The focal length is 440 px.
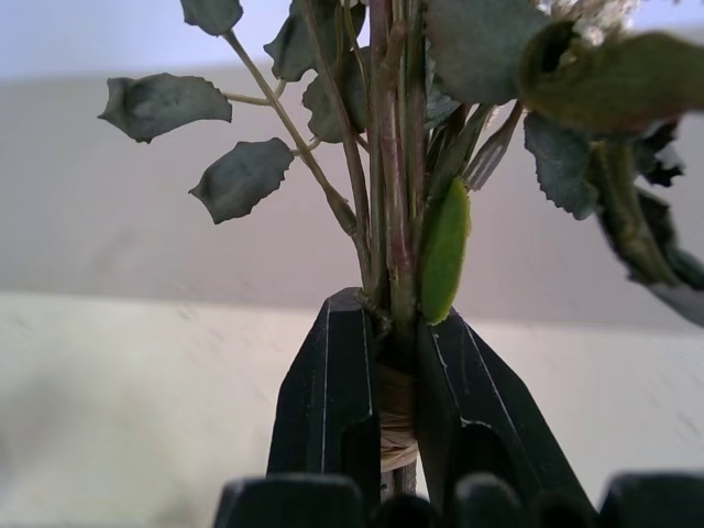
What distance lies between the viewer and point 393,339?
0.08m

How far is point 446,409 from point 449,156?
0.146 ft

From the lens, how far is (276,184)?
0.10 meters

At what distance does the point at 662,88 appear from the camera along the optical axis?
0.06 m

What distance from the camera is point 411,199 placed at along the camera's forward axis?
79 mm

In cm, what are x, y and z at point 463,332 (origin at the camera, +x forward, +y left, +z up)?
(7.7, -2.1, -1.2)

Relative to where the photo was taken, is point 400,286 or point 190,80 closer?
point 400,286

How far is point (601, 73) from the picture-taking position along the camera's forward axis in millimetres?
59

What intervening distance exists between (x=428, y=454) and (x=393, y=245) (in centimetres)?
3.7

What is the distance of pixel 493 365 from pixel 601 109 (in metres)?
0.04

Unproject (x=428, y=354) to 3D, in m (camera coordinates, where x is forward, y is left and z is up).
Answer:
(0.074, -0.014, -0.015)

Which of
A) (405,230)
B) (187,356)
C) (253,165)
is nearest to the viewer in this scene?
(405,230)

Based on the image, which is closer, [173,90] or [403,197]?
[403,197]

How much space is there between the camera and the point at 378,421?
0.06 meters

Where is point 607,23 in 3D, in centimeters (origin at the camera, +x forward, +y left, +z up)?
(6.2, -3.8, 3.5)

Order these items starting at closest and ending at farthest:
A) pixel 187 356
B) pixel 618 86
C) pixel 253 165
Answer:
pixel 618 86 → pixel 253 165 → pixel 187 356

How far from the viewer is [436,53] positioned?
7.2 cm

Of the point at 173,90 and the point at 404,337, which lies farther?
the point at 173,90

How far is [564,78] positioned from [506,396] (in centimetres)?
4.8

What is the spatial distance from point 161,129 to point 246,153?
28 mm

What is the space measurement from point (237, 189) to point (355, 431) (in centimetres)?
6.3

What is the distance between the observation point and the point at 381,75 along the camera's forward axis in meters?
0.08

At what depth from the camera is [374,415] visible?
0.204 feet
